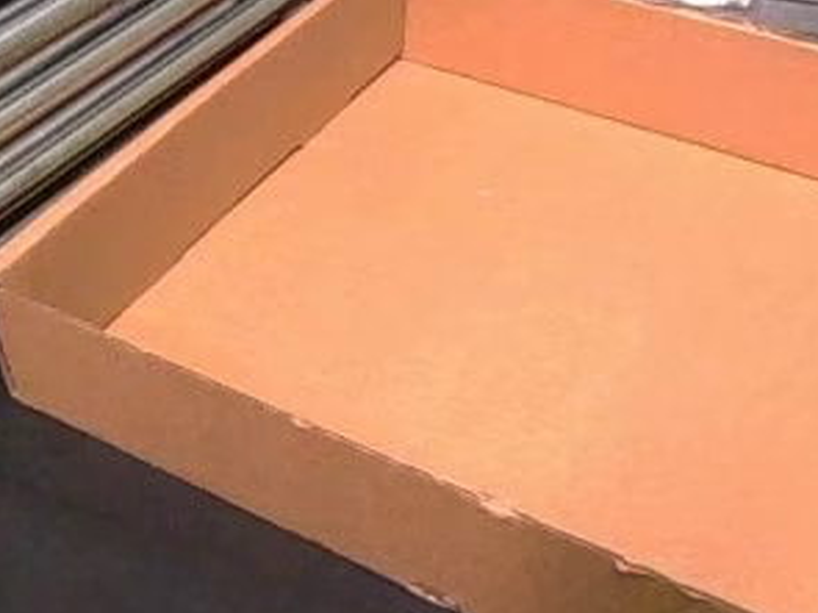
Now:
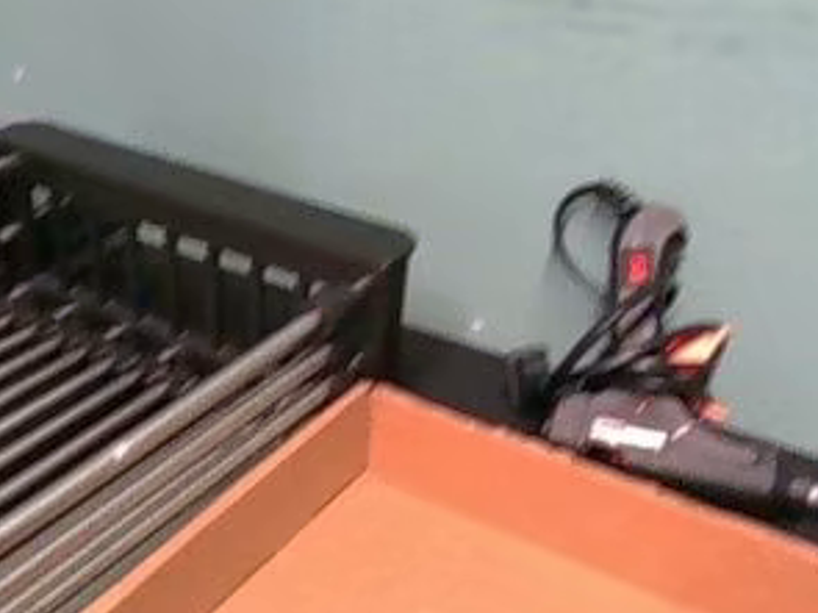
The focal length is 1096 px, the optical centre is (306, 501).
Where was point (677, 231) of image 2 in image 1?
out of view
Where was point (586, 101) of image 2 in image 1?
out of view
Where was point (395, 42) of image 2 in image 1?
out of view
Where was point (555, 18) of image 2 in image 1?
out of view
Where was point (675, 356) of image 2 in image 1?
out of view
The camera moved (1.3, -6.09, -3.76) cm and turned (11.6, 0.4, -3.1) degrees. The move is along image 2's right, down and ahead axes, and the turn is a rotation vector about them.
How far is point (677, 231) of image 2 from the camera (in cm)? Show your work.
Same point in image 1: out of view, so can't triangulate
Estimated depth ~ 42.4 cm
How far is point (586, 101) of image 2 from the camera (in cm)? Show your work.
Same point in image 1: out of view, so can't triangulate
Estimated depth ~ 43.3 cm
